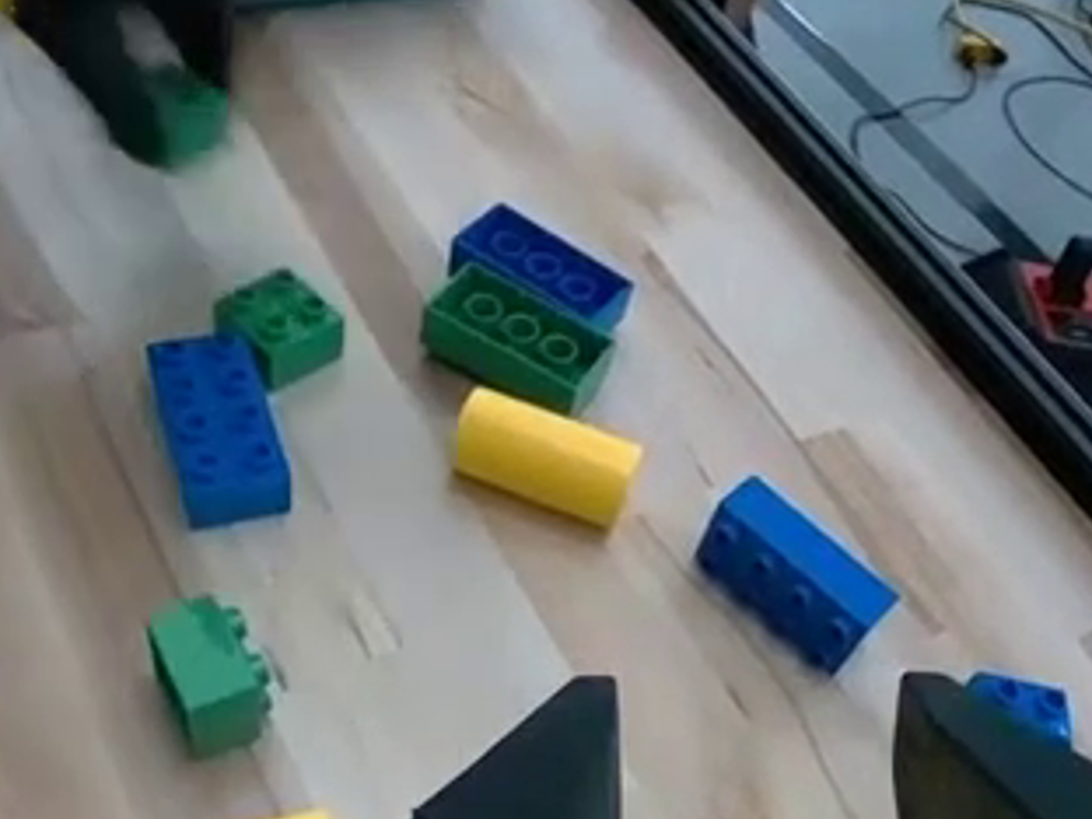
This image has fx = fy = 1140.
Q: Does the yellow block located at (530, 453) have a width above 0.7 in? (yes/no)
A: Yes
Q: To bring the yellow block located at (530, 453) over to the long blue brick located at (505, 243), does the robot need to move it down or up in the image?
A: Up
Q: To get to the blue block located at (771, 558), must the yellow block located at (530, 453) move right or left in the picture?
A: Right
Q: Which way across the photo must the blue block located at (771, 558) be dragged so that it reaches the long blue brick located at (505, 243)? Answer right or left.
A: Left
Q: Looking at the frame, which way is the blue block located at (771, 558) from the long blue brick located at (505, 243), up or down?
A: Down
